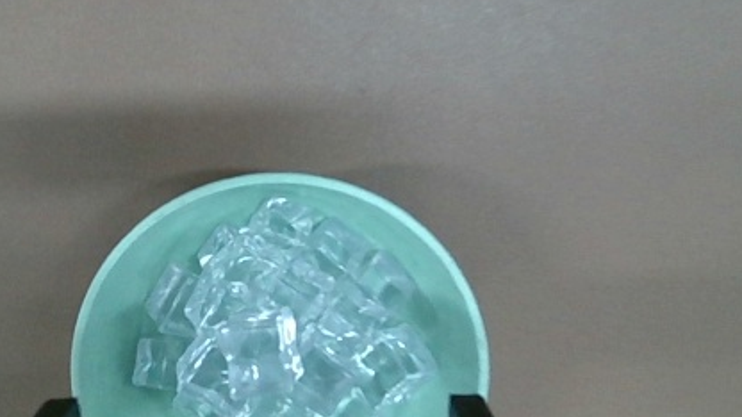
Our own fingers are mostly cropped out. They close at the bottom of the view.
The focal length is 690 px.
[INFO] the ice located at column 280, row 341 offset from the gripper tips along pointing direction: 8.5 centimetres
